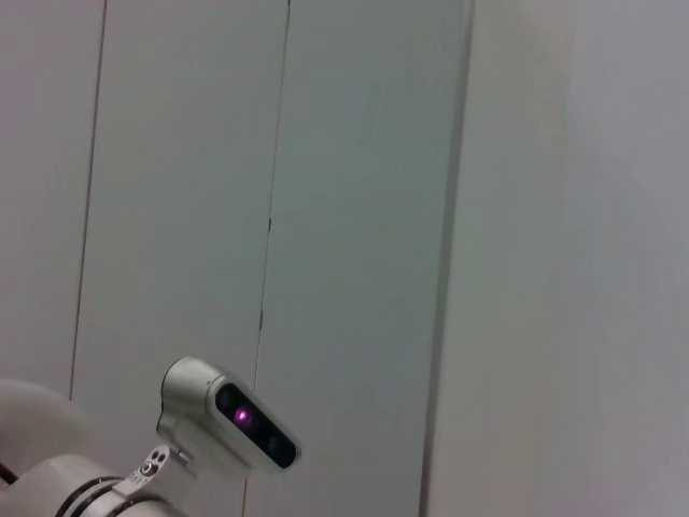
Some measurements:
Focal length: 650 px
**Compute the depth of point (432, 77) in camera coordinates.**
~1363 millimetres

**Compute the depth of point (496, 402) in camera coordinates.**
~1038 millimetres

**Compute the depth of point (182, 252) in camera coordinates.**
~1365 millimetres

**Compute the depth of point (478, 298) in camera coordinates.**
~1151 millimetres

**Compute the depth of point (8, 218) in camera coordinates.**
~1351 millimetres

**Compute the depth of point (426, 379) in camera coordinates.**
~1374 millimetres

